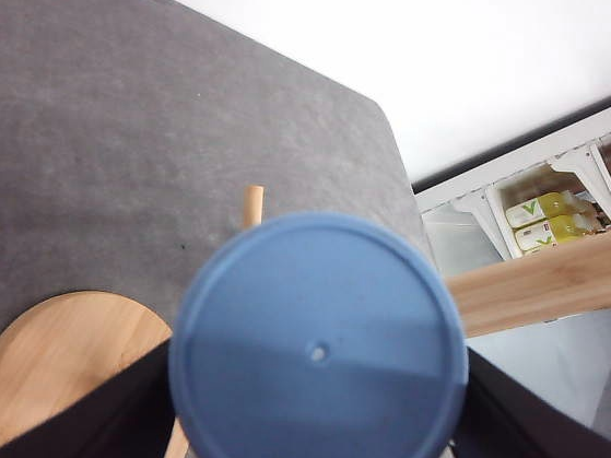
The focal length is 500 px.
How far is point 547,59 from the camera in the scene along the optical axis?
1.001 metres

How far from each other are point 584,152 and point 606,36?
531mm

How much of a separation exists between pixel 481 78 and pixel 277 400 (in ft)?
3.365

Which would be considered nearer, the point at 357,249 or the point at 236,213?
the point at 357,249

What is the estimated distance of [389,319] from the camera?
0.099 metres

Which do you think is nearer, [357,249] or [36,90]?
[357,249]

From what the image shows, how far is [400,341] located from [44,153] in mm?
353

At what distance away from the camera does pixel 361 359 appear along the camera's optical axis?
0.097m

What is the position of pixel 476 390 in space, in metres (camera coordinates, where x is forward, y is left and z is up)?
(0.100, -0.034, -0.033)

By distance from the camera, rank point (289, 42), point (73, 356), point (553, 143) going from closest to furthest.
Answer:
1. point (73, 356)
2. point (289, 42)
3. point (553, 143)

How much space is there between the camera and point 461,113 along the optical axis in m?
1.138

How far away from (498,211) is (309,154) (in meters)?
1.144

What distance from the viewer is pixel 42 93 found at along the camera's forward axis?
1.267 feet

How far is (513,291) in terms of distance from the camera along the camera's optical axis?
0.589 ft

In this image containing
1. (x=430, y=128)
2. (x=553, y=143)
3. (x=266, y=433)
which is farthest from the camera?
(x=553, y=143)

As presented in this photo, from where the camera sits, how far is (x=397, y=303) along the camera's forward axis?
3.93 inches

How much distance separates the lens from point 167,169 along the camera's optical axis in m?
0.462

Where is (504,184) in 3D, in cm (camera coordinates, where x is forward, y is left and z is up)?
(157.9, -63.3, 14.3)

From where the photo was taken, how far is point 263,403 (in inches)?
3.68

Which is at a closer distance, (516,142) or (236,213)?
(236,213)

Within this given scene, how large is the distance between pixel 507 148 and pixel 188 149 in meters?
1.243

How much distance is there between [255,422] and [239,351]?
1.3 cm

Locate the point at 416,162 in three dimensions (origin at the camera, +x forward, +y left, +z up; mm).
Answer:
(1367, -307, 184)
